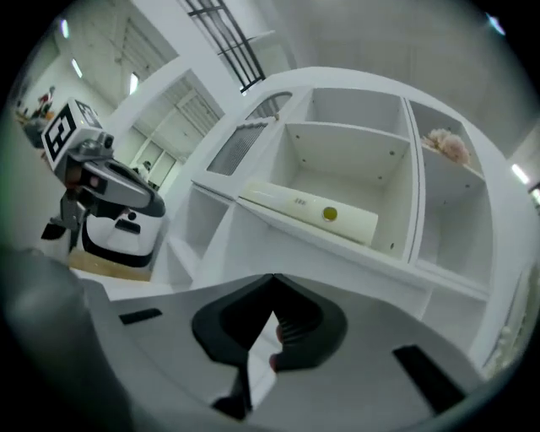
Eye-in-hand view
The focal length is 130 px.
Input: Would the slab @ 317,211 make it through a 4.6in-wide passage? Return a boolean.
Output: True
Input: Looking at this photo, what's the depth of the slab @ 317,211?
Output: 23.1cm
